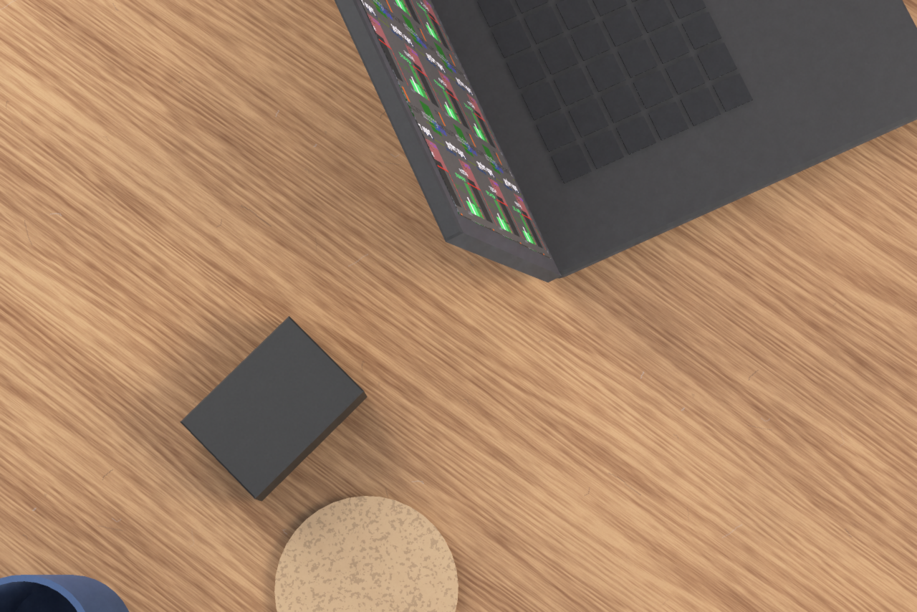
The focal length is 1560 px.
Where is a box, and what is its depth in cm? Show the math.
Location: (274, 409)
Edge pixels: (220, 462), (328, 355)
Apparent span = √((328 - 220)² + (462 - 355)²) = 152 px
True span ≈ 7.6 cm
Distance from the camera = focal length · true span / apparent span = 1560 · 7.6 / 152 = 78.0 cm
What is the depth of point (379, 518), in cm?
80.5
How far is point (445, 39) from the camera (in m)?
0.822
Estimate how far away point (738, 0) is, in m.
0.844
